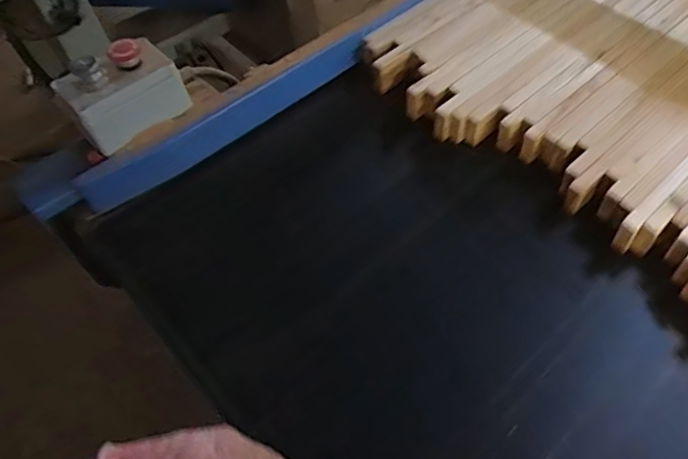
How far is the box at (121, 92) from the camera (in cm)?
69.2
